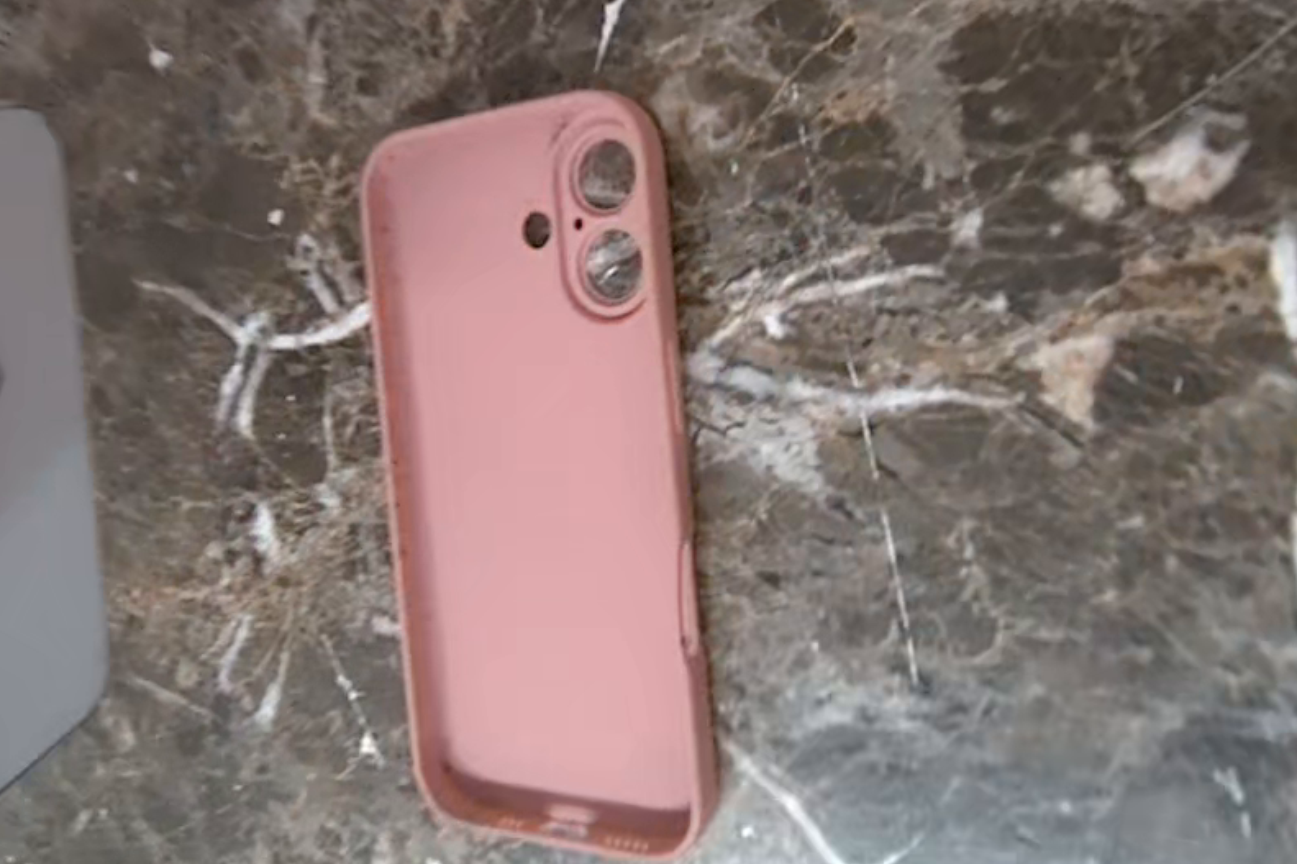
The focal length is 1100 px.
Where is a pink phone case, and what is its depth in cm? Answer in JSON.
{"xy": [530, 374], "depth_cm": 24.2}
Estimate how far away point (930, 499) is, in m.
0.204
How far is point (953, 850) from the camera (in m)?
0.208
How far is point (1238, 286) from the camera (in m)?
0.177
